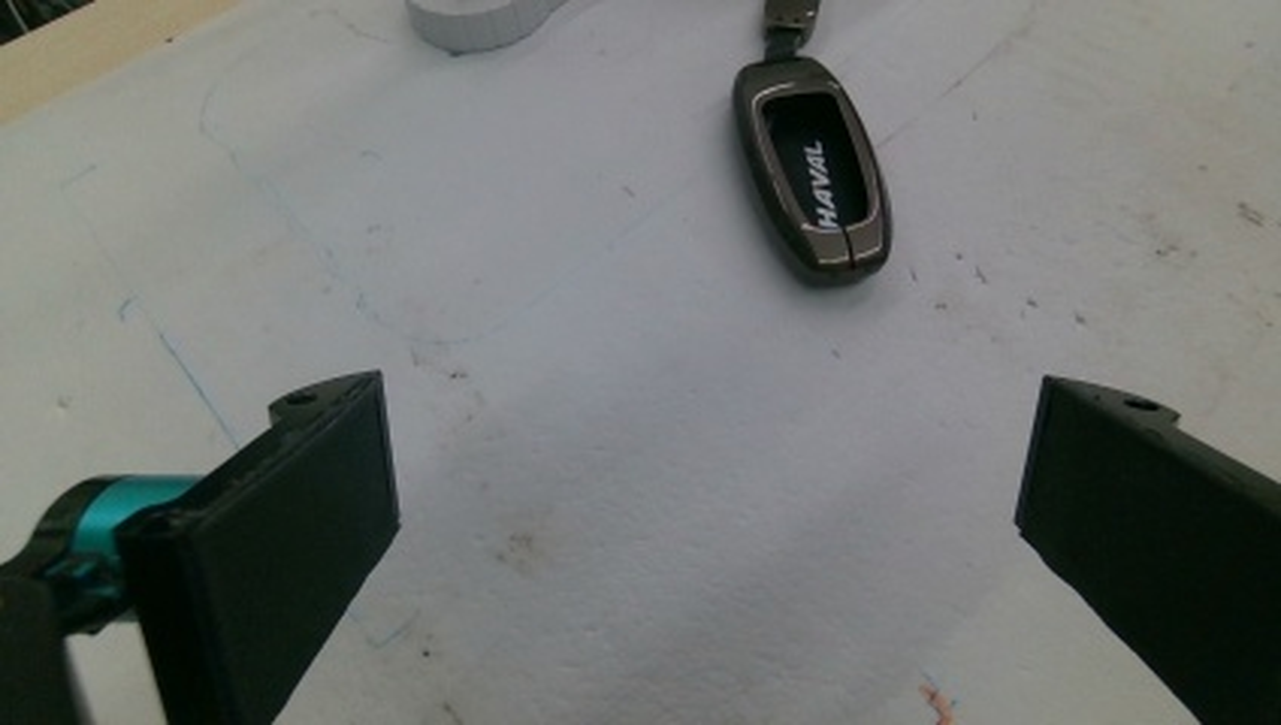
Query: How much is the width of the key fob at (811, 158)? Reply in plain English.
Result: Close to 1.5 inches.
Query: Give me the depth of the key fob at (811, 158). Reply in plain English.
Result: The key fob at (811, 158) sits about 8.1 inches away.
